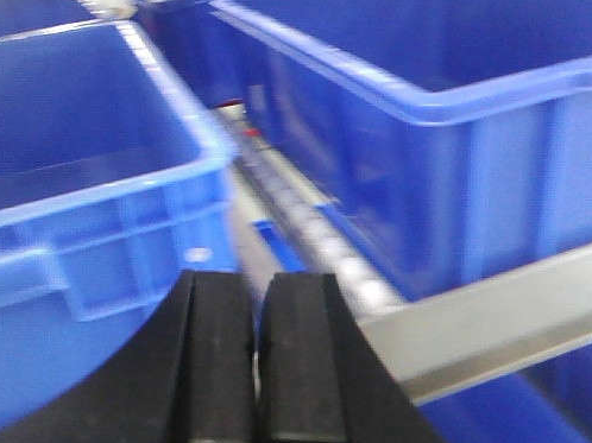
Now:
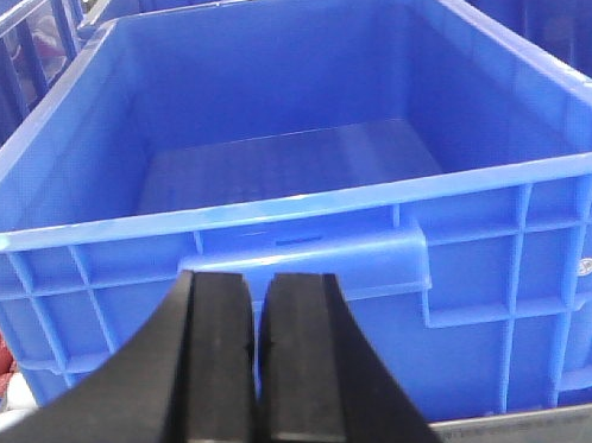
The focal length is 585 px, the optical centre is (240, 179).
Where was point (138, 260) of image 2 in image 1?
out of view
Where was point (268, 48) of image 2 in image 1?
[0, 90]
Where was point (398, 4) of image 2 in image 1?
[117, 47]
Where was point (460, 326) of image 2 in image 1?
[108, 318]
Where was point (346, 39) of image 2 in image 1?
[76, 79]
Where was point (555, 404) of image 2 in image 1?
hidden
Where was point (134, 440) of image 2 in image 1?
on the gripper
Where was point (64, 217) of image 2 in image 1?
out of view
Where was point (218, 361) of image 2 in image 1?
on the gripper
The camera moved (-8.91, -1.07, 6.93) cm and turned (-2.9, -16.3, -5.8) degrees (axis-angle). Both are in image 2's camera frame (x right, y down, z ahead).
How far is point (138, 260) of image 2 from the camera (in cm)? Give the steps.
In image 1: out of view, so can't triangulate
Depth by eye: about 26.1 cm
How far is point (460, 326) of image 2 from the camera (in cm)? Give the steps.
In image 1: (108, 318)
Lens distortion: small
With the camera's turn undone = (108, 318) rotated by (2.9, 16.3, 5.8) degrees = (266, 279)
Disparity in x = 266 - 460 = -194 px
Pixels from centre = 266 - 240 = 26 px
Depth = (focal length * move right - pixels from centre * move ahead) / disparity = (585 * (-8.91) - 26 * 6.93) / (-194) = (-5212.35 - 180.18) / (-194) = -5392.53 / (-194) = 27.8 cm
